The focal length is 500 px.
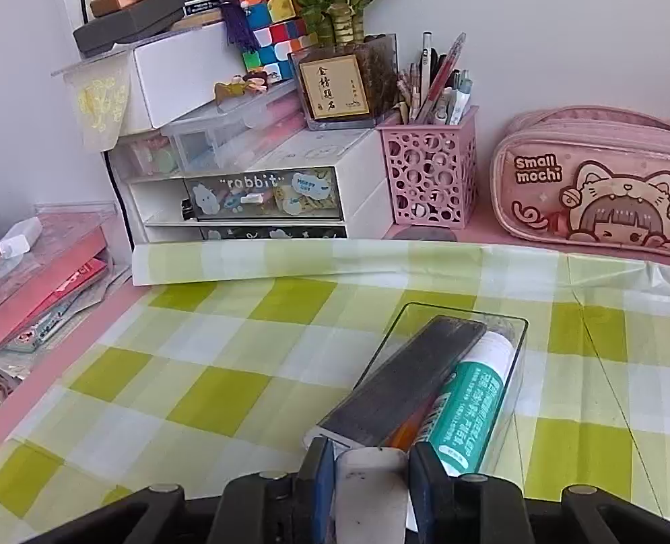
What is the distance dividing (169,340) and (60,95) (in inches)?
18.14

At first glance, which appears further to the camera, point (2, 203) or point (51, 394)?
point (2, 203)

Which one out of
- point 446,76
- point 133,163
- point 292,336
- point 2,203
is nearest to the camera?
point 292,336

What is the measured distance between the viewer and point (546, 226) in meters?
0.385

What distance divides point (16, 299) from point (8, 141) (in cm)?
34.5

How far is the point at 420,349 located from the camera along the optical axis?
0.796 feet

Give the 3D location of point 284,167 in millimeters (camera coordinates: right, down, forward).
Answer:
(-39, -81, 381)

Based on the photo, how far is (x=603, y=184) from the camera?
343 mm

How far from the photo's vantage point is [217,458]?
0.269 meters

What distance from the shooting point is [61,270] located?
0.622 m

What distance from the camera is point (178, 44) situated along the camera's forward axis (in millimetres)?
374

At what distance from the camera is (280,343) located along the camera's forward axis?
0.352m

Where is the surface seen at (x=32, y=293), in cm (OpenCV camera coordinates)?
(-40.2, 1.6, 58.0)

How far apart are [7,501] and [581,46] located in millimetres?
573

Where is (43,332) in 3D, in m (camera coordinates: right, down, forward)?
(-0.382, 0.067, 0.574)

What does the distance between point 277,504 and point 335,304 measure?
11.40 inches

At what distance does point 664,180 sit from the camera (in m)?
0.320

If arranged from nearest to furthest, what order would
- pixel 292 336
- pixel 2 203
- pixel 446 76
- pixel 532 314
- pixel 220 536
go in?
pixel 220 536, pixel 532 314, pixel 292 336, pixel 446 76, pixel 2 203

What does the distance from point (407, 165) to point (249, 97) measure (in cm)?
14.9

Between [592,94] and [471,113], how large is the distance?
0.115 meters

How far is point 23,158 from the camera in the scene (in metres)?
0.721

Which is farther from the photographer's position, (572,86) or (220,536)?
(572,86)

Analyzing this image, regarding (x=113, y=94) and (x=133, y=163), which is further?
(x=133, y=163)
